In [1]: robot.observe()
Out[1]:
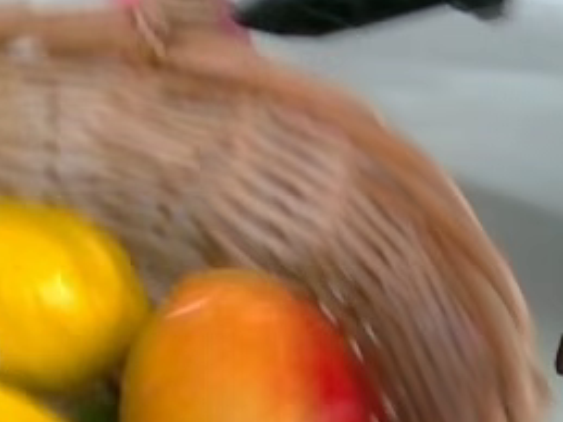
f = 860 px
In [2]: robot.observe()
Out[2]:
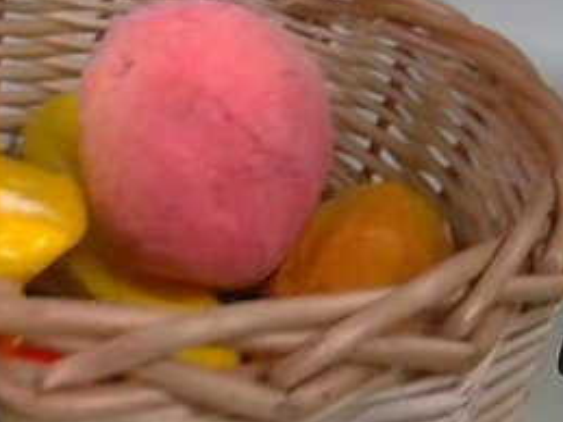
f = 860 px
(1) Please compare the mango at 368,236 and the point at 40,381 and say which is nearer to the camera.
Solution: That would be the point at 40,381.
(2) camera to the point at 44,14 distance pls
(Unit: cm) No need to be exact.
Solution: It's roughly 27 cm from the lens.
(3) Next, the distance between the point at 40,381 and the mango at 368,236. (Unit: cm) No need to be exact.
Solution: Just about 12 cm.
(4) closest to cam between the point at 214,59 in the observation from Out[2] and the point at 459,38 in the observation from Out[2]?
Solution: The point at 214,59 in the observation from Out[2] is nearer the lens.
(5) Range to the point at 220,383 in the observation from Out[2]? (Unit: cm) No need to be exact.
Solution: Close to 12 cm.
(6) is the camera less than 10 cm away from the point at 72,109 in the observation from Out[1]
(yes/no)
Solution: no
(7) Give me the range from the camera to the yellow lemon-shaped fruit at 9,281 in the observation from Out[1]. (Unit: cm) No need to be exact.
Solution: The depth is 22 cm.
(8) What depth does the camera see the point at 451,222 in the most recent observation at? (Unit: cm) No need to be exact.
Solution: Roughly 24 cm.
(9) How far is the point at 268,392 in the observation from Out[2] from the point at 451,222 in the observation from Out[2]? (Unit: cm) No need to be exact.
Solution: I get 13 cm.
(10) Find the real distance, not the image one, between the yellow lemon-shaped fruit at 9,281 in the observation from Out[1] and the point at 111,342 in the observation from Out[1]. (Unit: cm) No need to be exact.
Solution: Estimated: 3 cm.
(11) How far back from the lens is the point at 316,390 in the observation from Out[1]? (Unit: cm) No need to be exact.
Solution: Estimated at 19 cm.
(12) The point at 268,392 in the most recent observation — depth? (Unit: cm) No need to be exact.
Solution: 12 cm from the camera.
